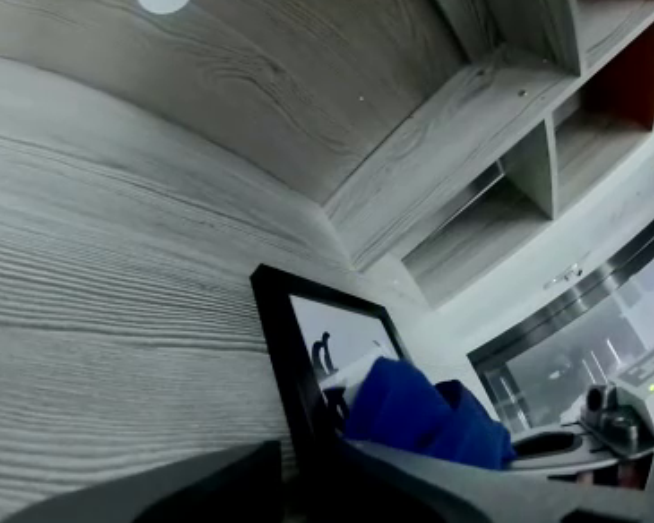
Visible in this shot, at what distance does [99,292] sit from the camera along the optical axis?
0.283 feet

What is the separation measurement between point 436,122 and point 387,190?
103 millimetres

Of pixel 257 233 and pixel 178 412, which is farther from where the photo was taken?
pixel 257 233

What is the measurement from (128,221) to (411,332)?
30.1cm

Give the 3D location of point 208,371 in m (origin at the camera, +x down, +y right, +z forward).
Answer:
(0.044, -0.049, 0.098)

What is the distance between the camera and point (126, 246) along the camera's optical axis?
112 mm

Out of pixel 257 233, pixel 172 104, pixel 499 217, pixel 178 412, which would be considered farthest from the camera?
pixel 499 217

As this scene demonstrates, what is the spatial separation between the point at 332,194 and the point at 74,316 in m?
0.36

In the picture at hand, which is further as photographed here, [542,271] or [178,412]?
[542,271]

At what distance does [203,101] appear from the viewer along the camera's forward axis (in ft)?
0.83

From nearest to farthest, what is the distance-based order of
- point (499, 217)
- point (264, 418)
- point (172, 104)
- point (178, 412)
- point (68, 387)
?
point (68, 387)
point (178, 412)
point (264, 418)
point (172, 104)
point (499, 217)

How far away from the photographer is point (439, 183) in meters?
0.28

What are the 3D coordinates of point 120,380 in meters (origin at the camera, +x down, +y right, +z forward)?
(0.038, -0.070, 0.070)

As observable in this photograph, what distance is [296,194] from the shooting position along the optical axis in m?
0.36

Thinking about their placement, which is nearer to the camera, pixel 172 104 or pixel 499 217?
pixel 172 104

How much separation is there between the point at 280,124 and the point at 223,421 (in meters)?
0.31

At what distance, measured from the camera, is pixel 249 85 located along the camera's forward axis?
0.855ft

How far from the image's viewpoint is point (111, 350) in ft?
0.25

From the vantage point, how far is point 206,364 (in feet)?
0.33

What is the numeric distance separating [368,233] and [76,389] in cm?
31.0

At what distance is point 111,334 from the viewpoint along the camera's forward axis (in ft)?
0.26

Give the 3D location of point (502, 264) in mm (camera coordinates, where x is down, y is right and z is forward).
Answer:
(-5, 319, 456)

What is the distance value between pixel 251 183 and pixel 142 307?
0.21 m
